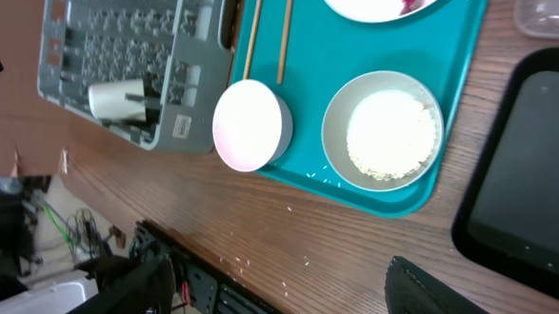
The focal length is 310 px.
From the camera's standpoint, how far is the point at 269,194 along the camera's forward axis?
1.452ft

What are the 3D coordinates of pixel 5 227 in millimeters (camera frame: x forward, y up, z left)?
(2881, -672, 2596)

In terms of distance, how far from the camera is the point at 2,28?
0.680m

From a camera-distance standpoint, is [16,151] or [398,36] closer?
[398,36]

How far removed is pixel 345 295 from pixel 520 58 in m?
0.308

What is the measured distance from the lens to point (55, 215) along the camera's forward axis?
9.155 feet

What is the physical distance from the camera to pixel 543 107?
0.875ft

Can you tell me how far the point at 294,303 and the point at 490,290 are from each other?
231mm

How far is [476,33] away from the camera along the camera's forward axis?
29.3 cm

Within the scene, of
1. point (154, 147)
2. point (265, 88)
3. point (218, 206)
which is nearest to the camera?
point (265, 88)

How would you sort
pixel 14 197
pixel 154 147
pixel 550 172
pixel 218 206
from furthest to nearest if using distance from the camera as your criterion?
pixel 14 197 > pixel 218 206 > pixel 154 147 > pixel 550 172

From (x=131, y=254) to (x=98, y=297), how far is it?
603 mm

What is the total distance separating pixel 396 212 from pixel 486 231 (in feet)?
0.266

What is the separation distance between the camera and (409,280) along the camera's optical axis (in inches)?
3.11

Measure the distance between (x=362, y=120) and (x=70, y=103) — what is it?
551mm

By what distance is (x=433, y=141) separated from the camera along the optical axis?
12.11 inches

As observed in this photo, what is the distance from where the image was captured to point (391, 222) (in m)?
0.343

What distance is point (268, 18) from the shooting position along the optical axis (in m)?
0.441

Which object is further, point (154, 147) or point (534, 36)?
point (154, 147)

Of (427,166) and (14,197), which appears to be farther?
(14,197)

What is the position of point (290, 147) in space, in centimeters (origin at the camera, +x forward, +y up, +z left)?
(41.9, 1.3, -1.5)

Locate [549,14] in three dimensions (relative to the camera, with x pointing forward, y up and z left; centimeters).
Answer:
(26.3, 12.2, -23.1)

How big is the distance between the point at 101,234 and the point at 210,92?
2336 millimetres
